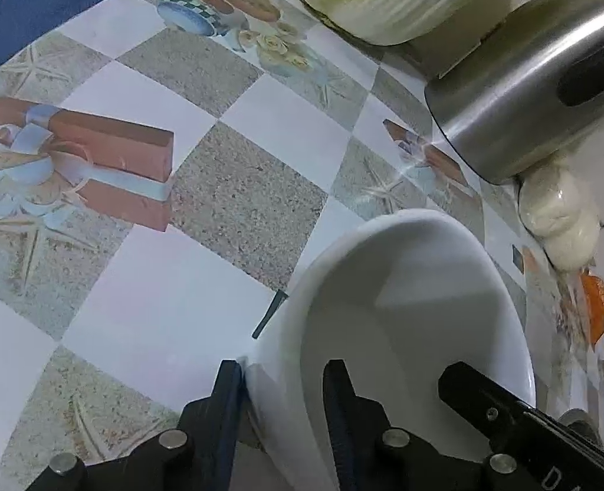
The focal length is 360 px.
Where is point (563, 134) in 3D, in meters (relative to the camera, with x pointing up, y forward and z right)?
(0.107, 0.259, 0.242)

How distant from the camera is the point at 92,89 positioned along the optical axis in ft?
0.451

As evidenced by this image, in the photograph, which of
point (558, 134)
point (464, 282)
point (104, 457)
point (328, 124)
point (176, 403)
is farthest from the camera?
point (558, 134)

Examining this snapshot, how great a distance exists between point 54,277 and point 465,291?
0.154 meters

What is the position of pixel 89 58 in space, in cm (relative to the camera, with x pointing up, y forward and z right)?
(9.8, 14.3, -10.5)

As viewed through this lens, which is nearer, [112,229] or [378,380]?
[112,229]

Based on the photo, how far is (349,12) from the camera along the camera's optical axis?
0.807 ft

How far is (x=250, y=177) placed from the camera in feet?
0.537

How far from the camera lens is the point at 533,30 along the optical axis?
0.692ft

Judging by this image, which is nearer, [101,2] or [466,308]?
[466,308]

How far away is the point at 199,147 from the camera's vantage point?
156 mm

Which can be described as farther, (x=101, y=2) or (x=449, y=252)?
(x=101, y=2)

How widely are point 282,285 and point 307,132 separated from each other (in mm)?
94

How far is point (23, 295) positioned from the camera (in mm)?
95

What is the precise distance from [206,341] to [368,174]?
13.6cm

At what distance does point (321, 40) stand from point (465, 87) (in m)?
0.132

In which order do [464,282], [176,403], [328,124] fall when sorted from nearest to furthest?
[176,403]
[464,282]
[328,124]

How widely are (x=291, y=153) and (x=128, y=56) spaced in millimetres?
103

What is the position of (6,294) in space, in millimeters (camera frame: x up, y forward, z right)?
(-14, 91, -100)

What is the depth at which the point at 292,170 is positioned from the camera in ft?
0.587

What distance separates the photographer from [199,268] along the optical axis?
0.440 ft

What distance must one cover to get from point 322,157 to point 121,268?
121mm

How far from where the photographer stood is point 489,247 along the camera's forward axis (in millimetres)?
259
